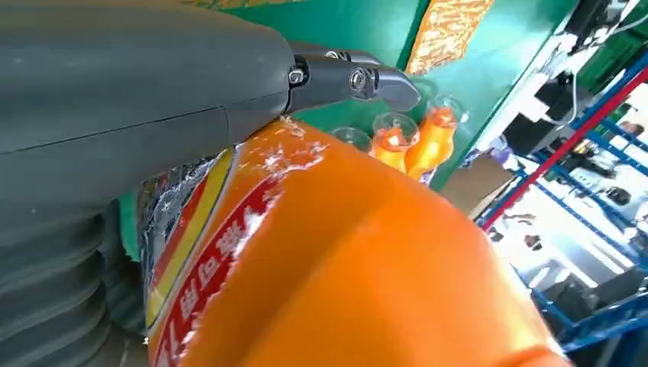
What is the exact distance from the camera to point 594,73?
157.7 centimetres

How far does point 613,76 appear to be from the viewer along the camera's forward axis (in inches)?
60.96

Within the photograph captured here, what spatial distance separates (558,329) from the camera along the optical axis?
90.18 inches

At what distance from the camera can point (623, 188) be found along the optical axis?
7.989 ft

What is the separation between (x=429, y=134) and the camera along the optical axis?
46.6cm

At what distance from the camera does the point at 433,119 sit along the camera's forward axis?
0.459 m

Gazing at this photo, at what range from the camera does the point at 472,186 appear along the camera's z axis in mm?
822
